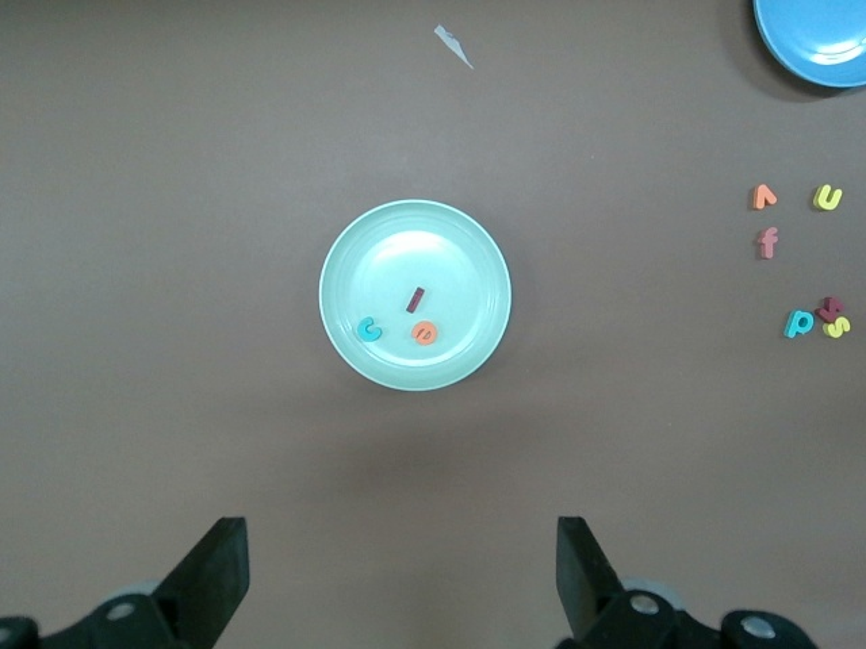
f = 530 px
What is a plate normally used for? A plate is normally used for serving or holding food.
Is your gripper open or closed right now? The gripper is open, with its two fingers spread well apart.
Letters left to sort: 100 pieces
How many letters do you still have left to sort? There are 100 pieces left to sort.
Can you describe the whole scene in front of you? A mint-green plate holding a few small coloured pieces sits on a plain grey-brown surface. More small colourful letters are scattered to the right, with part of a blue plate in the top right corner and a whitish scrap near the top. Two dark gripper fingers reach in from the bottom.
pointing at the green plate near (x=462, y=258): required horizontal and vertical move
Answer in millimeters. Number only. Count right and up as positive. +36, +103
